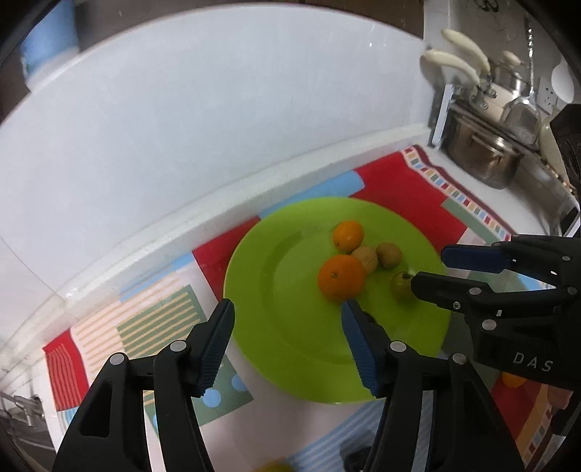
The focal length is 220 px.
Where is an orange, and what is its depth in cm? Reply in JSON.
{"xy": [341, 276], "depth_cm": 18.1}
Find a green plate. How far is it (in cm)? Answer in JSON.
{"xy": [287, 330], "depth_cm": 18.0}
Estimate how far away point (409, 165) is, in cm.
33.0
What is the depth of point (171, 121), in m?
0.146
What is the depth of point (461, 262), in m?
0.128
